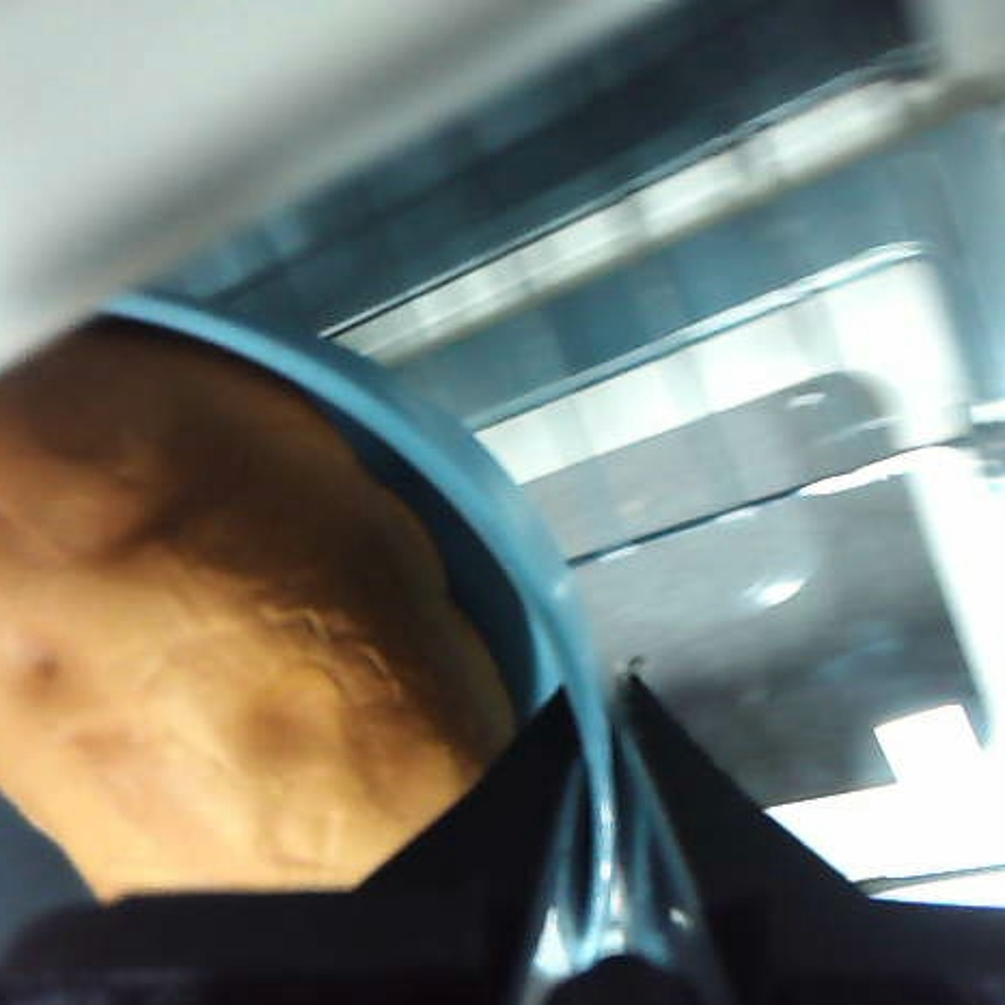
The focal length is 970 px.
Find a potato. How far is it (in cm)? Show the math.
Position in the image: (182, 626)
Edge pixels: (4, 794), (360, 463)
Size in pixels = √((360 − 4)² + (794 − 463)²) = 486 px
True size ≈ 5.5 cm
Depth = focal length × true size / size in pixels = 970 × 5.5 / 486 = 11.0 cm
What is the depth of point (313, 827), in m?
0.109
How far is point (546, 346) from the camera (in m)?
0.236
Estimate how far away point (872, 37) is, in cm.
18.2
